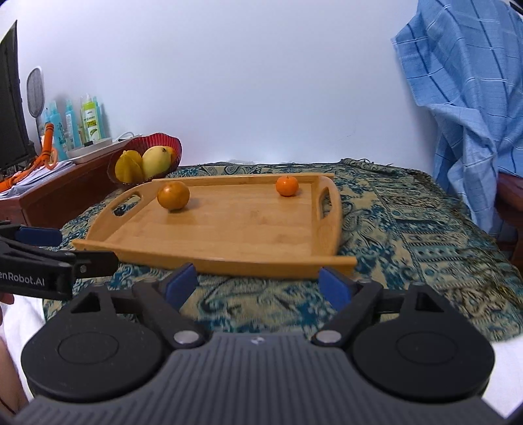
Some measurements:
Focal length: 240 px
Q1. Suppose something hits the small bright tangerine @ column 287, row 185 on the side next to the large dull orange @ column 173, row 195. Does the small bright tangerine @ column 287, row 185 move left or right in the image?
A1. right

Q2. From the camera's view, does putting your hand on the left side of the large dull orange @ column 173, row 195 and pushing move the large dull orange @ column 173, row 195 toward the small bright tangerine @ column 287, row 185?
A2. yes

